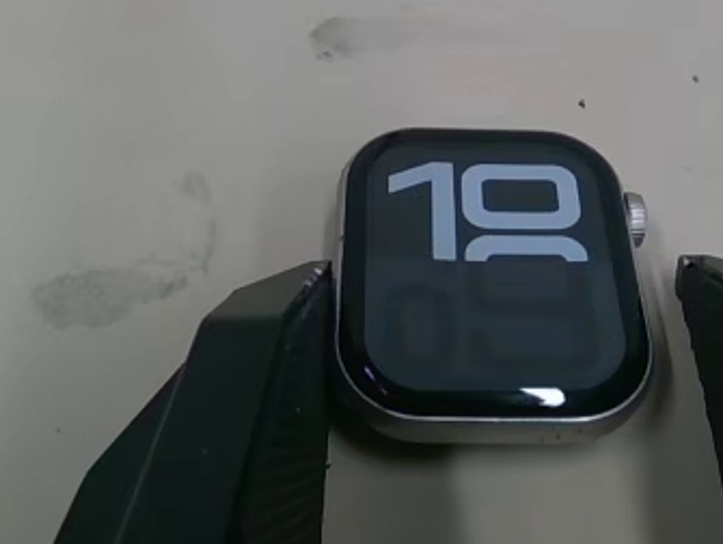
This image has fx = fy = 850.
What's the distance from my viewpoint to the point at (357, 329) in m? 0.091 metres
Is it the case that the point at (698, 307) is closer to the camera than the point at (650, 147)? yes
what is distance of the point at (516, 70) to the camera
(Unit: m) 0.117 metres
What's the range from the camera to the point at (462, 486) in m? 0.093 metres
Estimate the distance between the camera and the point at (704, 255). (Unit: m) 0.092 metres
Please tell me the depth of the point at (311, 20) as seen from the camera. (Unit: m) 0.123 metres
